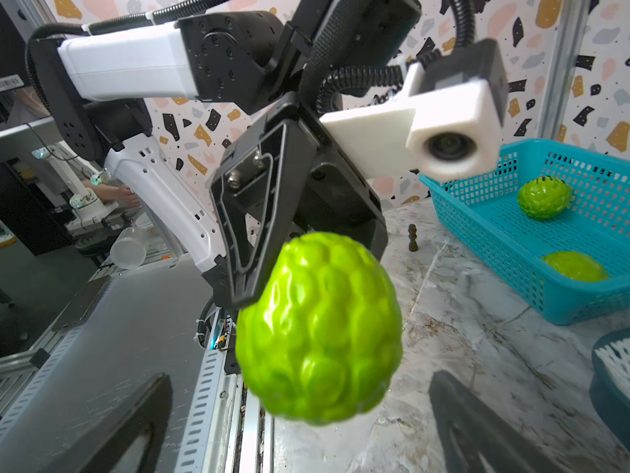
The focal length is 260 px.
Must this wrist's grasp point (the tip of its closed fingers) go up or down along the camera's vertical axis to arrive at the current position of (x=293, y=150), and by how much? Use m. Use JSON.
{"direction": "up", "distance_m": 0.087}

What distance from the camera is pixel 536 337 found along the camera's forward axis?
1.185ft

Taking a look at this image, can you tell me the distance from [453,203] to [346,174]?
368mm

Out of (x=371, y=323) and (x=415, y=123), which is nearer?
(x=371, y=323)

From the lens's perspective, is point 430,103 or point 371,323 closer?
point 371,323

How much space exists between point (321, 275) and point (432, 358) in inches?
13.53

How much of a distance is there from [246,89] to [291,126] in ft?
0.36

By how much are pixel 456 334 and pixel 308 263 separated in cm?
37.4

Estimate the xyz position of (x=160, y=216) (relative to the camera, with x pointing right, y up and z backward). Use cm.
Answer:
(-22.2, 2.6, -36.8)

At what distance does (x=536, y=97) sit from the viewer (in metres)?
0.66

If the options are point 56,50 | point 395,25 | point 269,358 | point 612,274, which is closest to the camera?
point 269,358

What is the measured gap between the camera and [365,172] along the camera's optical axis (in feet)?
0.55

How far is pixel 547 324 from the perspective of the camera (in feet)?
1.22

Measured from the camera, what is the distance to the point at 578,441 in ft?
0.91

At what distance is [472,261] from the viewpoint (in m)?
0.49

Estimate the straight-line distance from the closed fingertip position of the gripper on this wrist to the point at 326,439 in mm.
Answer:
285

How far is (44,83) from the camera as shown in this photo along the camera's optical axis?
27.2cm

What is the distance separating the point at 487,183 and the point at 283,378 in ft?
2.10

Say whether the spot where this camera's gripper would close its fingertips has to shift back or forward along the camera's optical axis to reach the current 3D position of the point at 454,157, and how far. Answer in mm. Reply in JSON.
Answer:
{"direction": "forward", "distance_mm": 30}

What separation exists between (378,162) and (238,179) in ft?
0.26

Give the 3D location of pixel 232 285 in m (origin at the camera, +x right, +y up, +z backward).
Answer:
(-0.036, -0.020, -0.112)

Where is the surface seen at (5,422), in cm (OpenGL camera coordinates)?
(-53.4, -29.9, -43.0)

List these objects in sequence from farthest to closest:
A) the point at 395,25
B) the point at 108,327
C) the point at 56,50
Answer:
the point at 108,327
the point at 56,50
the point at 395,25

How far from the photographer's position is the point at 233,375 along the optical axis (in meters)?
0.41

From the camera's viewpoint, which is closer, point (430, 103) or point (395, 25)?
point (430, 103)

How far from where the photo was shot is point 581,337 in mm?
350

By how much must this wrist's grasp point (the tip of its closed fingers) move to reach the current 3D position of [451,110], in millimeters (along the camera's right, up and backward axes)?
(58, 97, -13)
